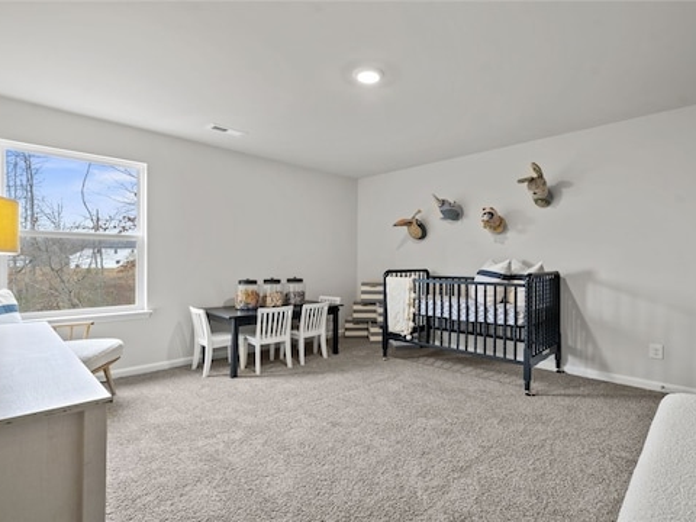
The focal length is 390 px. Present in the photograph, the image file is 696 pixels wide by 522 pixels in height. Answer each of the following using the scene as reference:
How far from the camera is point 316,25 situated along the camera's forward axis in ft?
6.35

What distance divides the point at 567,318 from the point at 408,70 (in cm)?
256

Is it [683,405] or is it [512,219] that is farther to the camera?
[512,219]

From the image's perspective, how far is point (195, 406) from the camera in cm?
275

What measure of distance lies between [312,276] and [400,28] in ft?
11.1

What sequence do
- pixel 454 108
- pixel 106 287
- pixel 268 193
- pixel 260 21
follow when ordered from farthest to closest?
pixel 268 193, pixel 106 287, pixel 454 108, pixel 260 21

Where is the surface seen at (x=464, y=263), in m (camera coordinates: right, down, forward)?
(1.28, 0.02, 4.17)

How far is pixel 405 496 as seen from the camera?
1.67m

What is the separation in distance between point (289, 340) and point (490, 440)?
2061mm

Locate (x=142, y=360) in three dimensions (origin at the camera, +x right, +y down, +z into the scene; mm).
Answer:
(-1800, 879, 3578)

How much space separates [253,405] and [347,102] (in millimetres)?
2255

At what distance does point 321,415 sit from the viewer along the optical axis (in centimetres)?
256

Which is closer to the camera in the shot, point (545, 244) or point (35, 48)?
point (35, 48)

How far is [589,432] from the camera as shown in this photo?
2.20 m

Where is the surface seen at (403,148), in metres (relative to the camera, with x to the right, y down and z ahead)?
(0.58, -1.15, 3.97)

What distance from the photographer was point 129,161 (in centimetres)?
356

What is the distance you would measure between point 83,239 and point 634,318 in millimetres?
4597

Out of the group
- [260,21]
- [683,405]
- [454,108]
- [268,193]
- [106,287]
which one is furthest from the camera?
[268,193]

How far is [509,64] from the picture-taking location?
88.1 inches

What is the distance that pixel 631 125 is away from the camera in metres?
3.02

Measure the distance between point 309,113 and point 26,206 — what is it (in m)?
2.27

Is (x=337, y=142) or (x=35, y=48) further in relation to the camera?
(x=337, y=142)

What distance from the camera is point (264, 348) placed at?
4.39 m
